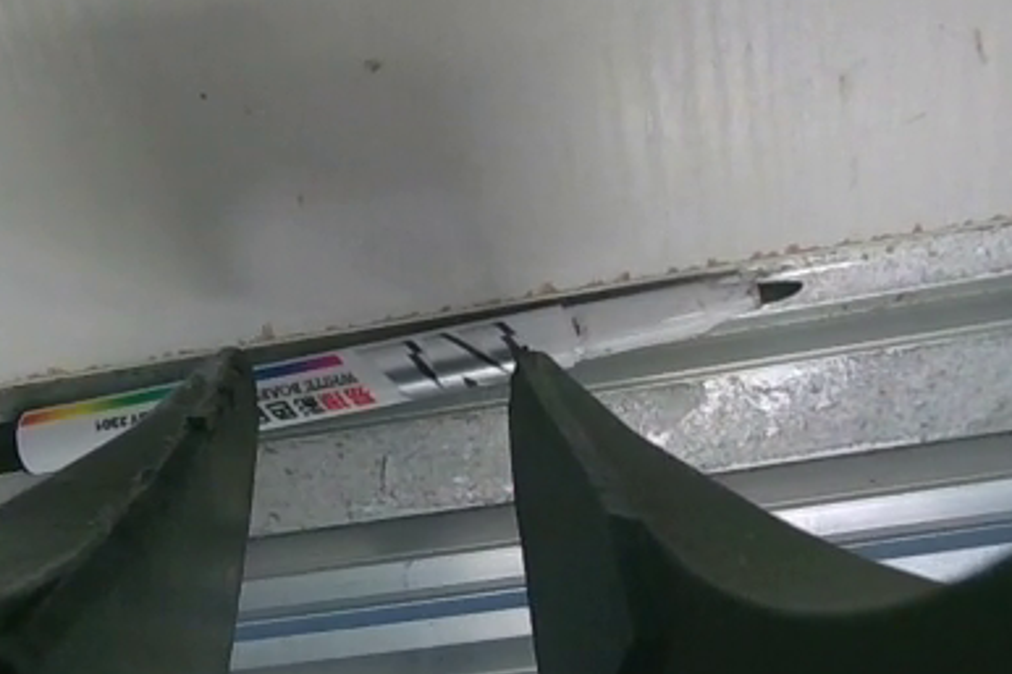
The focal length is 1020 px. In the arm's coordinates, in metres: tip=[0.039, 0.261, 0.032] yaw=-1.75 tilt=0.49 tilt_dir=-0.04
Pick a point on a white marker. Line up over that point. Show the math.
White marker: pixel (399, 371)
Where the gripper would land: (392, 333)
Offset right in the image ≈ 0.001 m
Offset up in the image ≈ -0.006 m
Image right, in the arm's axes = (cos(yaw), sin(yaw)) = (cos(-1.75), sin(-1.75)) = (-0.178, -0.984)
Image up, in the arm's axes = (-sin(yaw), cos(yaw)) = (0.984, -0.178)
Move = offset right × image right + offset up × image up = 0.001 × (-0.178, -0.984) + (-0.006) × (0.984, -0.178) = (-0.006, 0.000) m
New position = tip + move = (0.039, 0.261) + (-0.006, 0.000) = (0.033, 0.261) m
Distance to move = √((-0.006)² + 0.000²) = 0.006 m
Lined up already (within 0.02 m)? 0.006 < 0.02, so yes
